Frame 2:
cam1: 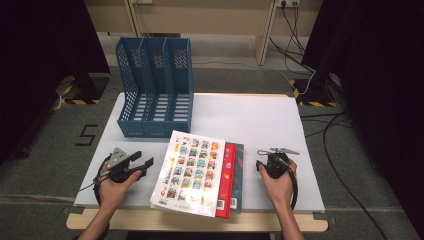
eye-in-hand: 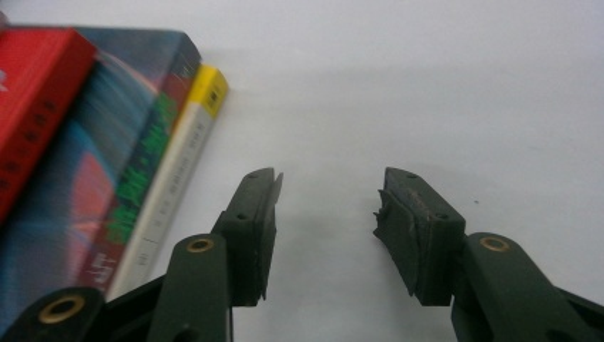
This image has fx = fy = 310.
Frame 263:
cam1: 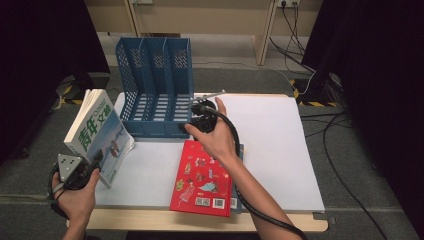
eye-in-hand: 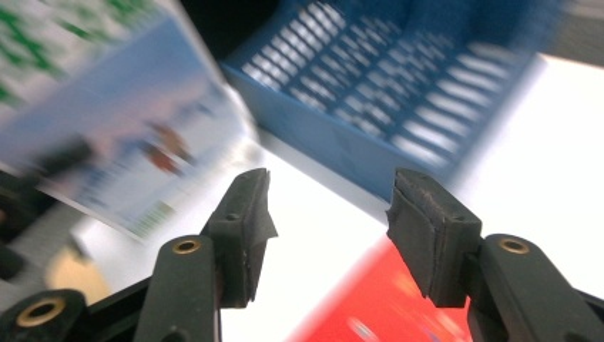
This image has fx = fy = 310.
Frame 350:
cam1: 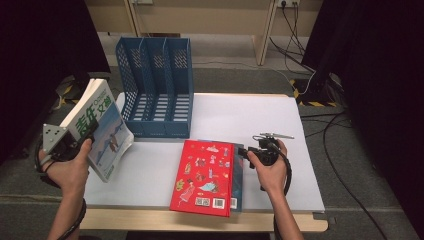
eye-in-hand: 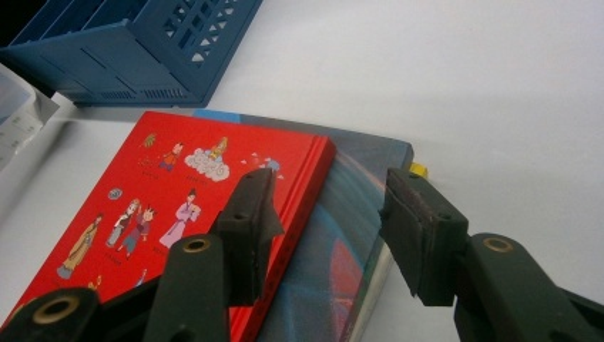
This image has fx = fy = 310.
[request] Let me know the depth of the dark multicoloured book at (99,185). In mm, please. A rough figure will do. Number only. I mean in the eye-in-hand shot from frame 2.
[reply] 105
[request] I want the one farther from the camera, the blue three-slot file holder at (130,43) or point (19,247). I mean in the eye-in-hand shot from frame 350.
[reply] point (19,247)
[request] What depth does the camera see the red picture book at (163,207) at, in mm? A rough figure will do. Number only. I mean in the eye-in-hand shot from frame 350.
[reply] 190
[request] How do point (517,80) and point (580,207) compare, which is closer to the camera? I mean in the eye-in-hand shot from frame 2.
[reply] point (580,207)
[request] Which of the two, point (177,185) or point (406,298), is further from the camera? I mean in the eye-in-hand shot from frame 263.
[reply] point (177,185)
